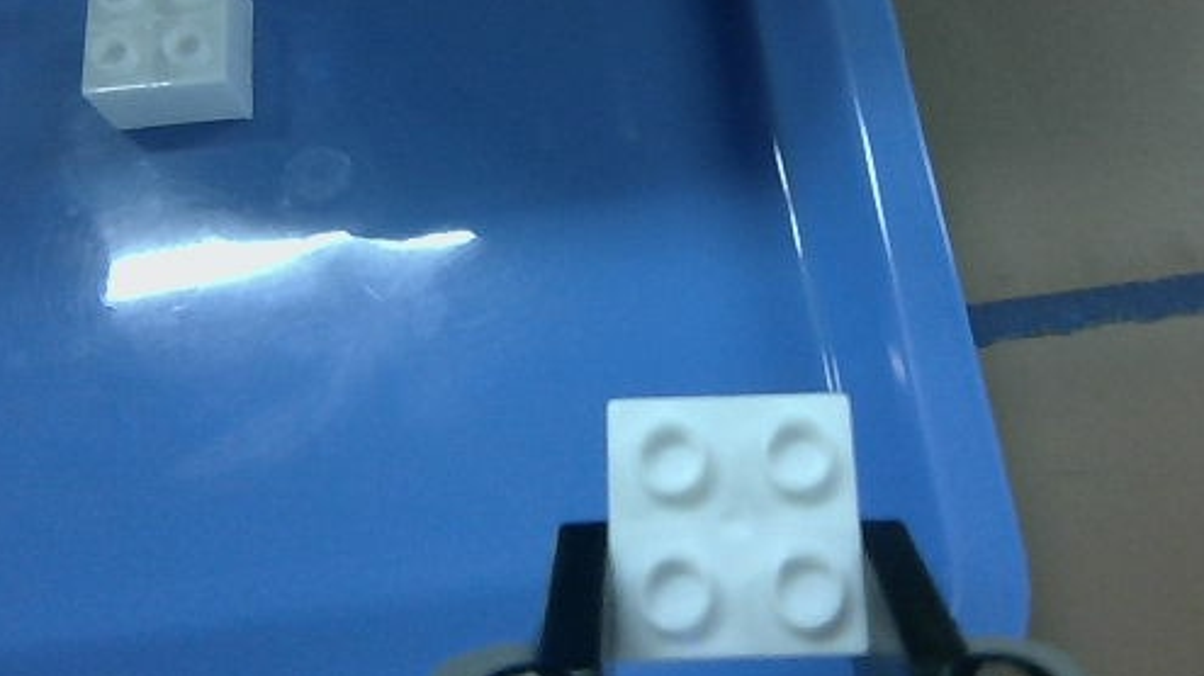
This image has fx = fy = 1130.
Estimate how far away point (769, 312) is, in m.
0.25
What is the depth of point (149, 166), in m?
0.26
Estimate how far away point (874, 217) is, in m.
0.23
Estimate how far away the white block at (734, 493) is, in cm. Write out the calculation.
Actual size ≈ 3.1 cm
Edges: (732, 398), (740, 656)
Apparent size = sqrt((740 - 732)^2 + (656 - 398)^2) = 258 px
Distance = focal length * actual size / apparent size = 1130 * 3.1 / 258 = 13.6 cm
